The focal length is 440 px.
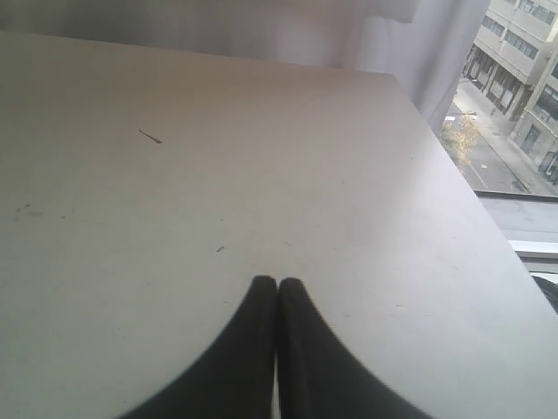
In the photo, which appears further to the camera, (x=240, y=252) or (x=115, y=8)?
(x=115, y=8)

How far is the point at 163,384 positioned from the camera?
0.254 metres

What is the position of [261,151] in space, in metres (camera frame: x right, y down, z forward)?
(-0.019, -0.063, 0.471)

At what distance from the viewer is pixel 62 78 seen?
565 millimetres

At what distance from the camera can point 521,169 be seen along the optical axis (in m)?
2.098

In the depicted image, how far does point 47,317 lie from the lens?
11.06 inches

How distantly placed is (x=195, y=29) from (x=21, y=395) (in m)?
0.617

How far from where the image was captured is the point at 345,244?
1.198ft

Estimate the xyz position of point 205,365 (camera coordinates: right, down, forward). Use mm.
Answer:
(-13, 27, 77)

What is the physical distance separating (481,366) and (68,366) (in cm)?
25.0

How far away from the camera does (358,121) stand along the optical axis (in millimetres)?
556

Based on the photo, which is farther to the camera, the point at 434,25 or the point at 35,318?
the point at 434,25

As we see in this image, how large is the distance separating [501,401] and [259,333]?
24.3 centimetres

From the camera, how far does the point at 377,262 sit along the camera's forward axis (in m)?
0.352

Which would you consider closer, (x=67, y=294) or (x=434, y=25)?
(x=67, y=294)

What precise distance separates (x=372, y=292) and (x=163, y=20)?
581mm

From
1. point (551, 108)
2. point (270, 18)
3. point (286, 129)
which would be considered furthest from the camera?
point (551, 108)

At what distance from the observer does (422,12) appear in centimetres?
74.5

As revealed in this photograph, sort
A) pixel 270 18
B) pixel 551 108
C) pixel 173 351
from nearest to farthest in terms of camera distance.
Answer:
pixel 173 351
pixel 270 18
pixel 551 108

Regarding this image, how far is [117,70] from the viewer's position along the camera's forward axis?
0.606 metres

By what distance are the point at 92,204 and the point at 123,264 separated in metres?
0.080

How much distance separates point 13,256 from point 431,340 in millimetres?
296

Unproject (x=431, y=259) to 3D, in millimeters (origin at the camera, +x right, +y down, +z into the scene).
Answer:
(125, 40, 362)
